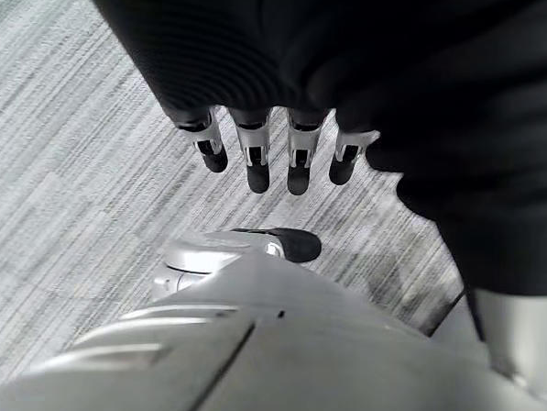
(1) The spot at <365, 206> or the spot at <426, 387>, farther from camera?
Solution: the spot at <365, 206>
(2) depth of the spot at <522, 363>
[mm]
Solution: 62 millimetres
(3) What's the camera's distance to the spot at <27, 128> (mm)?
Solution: 530 millimetres
